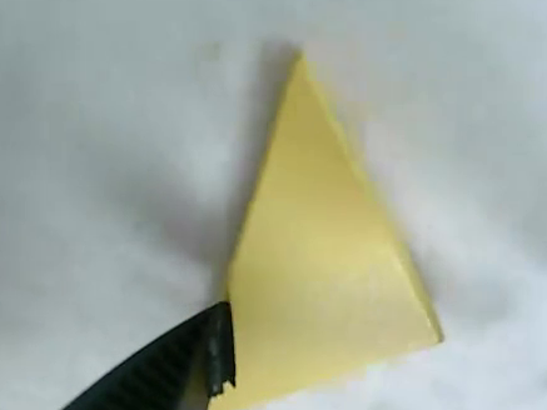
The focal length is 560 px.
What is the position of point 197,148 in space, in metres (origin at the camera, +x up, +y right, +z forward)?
(0.011, -0.015, 0.112)

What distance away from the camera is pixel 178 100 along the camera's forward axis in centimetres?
10.9

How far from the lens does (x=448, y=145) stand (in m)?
0.109

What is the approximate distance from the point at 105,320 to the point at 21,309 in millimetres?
20

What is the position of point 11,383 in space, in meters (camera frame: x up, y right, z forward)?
(-0.046, -0.068, 0.143)

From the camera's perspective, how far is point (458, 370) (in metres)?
0.132

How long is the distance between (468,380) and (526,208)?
46 millimetres

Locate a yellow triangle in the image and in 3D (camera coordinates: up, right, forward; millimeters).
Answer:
(328, 266), at (-13, 11, 114)

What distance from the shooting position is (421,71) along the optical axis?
0.104 m

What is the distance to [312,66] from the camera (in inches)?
4.11

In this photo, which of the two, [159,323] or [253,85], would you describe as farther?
[159,323]

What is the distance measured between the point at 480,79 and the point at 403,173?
21 mm

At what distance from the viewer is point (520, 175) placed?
11.1 cm

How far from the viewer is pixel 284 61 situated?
0.343ft

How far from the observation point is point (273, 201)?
112 millimetres
